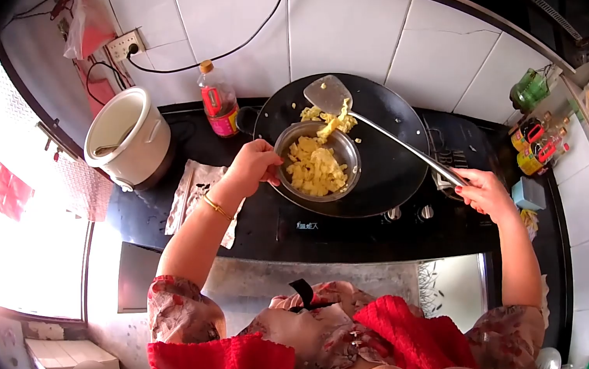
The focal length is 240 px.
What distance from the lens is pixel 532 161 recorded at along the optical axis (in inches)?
23.19

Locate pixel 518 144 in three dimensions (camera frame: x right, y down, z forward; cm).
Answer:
(96.7, -18.9, 69.1)

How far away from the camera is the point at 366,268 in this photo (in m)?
1.330

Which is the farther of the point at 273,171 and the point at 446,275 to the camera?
the point at 446,275

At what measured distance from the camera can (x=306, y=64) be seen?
2.144 ft

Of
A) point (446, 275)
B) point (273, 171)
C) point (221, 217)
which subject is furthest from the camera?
point (446, 275)

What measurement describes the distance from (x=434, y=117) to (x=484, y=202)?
1.772 feet

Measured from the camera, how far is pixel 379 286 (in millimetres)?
1301

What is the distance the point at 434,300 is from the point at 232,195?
1137 mm

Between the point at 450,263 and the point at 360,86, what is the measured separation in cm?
82.1

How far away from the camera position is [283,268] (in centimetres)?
137.8

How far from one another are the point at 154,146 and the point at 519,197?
4.008 feet

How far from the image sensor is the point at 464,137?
0.657 m

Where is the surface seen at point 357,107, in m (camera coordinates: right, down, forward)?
(0.174, -0.221, 0.639)

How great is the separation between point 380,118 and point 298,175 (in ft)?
1.077

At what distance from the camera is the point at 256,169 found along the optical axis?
0.380m

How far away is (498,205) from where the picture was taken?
274 millimetres

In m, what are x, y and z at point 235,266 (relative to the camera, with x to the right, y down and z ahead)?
(-0.371, 0.493, 1.379)

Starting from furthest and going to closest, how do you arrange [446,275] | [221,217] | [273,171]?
1. [446,275]
2. [273,171]
3. [221,217]

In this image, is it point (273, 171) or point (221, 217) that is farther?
point (273, 171)

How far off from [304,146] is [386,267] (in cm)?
117.1

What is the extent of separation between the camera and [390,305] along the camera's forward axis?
259 millimetres
